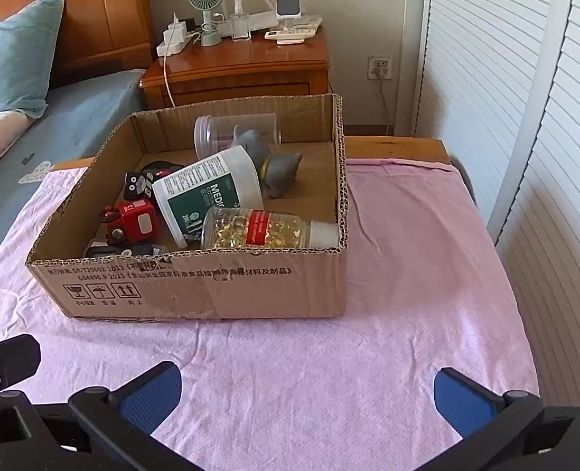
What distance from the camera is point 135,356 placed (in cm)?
28.5

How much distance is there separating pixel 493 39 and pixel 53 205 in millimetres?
842

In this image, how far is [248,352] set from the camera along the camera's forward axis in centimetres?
28.1

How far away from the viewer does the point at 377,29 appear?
117.2 cm

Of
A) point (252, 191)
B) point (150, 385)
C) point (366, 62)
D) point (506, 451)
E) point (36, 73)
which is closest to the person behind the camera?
point (506, 451)

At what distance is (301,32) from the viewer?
0.975 m

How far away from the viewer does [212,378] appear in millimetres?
269

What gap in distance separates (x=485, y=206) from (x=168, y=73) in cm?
82.3

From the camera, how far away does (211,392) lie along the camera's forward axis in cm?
26.1

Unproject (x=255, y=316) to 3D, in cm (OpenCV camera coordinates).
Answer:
(-2.6, 6.1, 29.2)

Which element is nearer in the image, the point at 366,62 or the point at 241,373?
the point at 241,373

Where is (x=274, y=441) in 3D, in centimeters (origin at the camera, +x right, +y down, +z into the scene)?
(-1.1, 13.3, 23.2)

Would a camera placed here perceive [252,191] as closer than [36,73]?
Yes

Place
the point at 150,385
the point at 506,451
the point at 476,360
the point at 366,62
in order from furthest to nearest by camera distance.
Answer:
the point at 366,62
the point at 476,360
the point at 150,385
the point at 506,451

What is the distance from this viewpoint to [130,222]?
324 millimetres

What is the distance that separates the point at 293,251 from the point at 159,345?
0.138 metres

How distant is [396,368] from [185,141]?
1.170 feet

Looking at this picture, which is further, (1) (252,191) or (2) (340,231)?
(1) (252,191)

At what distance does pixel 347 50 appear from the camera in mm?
1232

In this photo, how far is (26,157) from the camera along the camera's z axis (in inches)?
29.15

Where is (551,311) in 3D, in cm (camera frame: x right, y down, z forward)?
(39.0, 10.4, 48.7)

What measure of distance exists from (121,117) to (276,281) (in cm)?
79.4

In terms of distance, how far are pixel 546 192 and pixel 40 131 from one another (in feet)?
3.518
